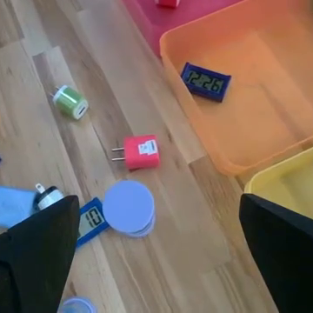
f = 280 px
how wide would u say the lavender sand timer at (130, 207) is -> About 4.4 cm
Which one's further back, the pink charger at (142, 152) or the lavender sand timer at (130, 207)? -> The pink charger
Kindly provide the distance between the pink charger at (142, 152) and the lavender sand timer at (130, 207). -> About 9.8 cm
